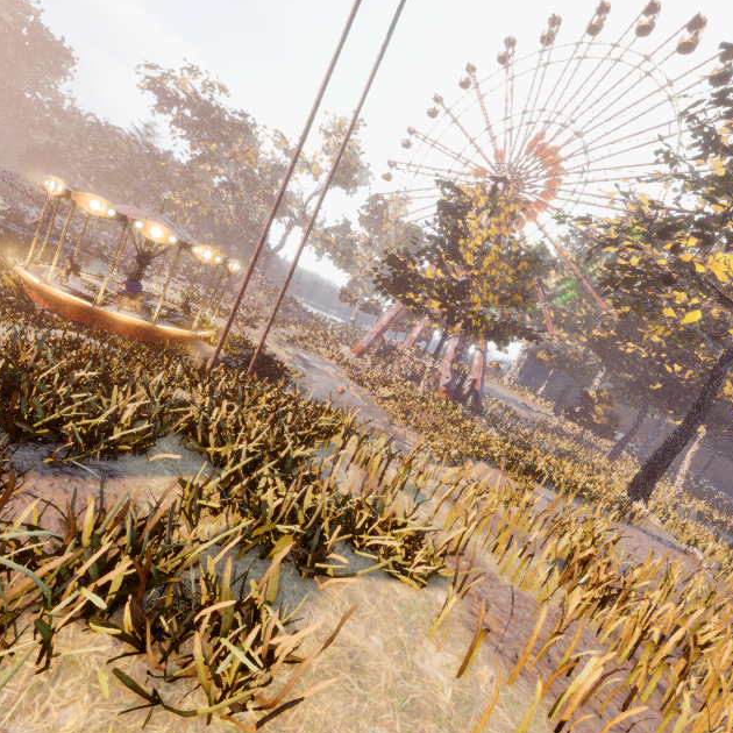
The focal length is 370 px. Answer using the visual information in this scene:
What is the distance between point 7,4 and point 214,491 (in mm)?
114803

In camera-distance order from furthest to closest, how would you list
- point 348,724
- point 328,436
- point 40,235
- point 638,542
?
point 40,235, point 638,542, point 328,436, point 348,724

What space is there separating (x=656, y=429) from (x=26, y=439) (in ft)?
270

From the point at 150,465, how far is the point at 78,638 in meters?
3.25

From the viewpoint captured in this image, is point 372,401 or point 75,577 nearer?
point 75,577

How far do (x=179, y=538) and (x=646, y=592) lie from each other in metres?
10.4

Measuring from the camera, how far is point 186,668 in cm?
344

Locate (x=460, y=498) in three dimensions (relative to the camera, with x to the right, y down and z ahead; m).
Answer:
(2.92, 4.11, 11.56)

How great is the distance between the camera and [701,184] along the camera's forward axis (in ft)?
78.3

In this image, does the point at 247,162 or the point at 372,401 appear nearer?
the point at 372,401

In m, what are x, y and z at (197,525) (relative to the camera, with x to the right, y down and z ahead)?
(-2.43, 2.28, 5.35)

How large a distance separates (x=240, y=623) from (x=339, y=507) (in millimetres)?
3350

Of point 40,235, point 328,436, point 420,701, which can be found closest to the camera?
point 420,701

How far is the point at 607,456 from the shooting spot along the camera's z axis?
52.5m

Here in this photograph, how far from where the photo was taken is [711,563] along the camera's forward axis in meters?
18.6

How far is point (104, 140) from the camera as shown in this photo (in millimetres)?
79023

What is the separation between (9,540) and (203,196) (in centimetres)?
8294

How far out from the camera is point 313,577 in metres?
5.57

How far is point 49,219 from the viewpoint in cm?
3054

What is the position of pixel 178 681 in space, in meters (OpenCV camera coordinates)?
(-1.79, 3.01, 3.56)

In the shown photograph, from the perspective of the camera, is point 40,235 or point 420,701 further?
point 40,235

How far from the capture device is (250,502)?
6.26m

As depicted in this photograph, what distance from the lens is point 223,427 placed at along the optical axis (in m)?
7.83
